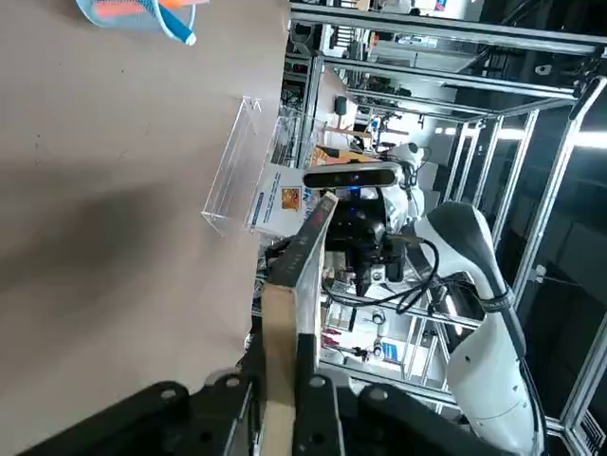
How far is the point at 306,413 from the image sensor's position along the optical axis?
90 millimetres

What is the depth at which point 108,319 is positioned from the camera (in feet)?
1.833

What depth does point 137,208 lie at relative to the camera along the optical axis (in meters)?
0.577

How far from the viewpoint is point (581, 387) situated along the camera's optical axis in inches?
52.96

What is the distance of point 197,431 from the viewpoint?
0.080 m

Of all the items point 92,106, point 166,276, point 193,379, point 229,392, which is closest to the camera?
point 229,392

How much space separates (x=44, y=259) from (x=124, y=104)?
22.6 centimetres

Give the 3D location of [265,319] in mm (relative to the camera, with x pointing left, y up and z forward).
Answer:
(13, -28, 121)

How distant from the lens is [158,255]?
0.665 m

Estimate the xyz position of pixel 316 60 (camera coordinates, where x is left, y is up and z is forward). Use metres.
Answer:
(-0.051, 0.795, 1.686)

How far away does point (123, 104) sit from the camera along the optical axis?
1.627 feet

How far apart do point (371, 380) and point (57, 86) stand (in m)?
1.341

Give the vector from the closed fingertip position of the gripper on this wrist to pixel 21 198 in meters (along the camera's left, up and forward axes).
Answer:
(0.286, 0.087, 0.222)

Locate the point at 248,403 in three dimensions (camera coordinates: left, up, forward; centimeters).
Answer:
(1.6, -4.8, 10.4)

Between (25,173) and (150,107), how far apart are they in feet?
0.743

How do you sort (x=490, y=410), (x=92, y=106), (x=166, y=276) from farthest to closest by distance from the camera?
(x=166, y=276) > (x=490, y=410) > (x=92, y=106)

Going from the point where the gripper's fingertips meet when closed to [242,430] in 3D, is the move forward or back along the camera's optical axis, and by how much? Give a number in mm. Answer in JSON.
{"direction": "back", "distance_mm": 57}

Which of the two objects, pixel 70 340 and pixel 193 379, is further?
pixel 193 379

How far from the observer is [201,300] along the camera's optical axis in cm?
89.9

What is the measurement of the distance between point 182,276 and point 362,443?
0.729 metres

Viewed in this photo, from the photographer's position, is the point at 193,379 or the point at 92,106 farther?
the point at 193,379

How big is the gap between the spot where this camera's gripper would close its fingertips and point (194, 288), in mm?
738

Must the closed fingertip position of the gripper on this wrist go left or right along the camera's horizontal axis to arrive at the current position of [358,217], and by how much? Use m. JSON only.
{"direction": "right", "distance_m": 0.073}

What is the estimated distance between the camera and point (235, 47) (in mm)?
797

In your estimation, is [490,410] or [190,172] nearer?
[490,410]

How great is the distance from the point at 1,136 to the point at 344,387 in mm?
404

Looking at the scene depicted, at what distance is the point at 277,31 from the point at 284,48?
0.090 m
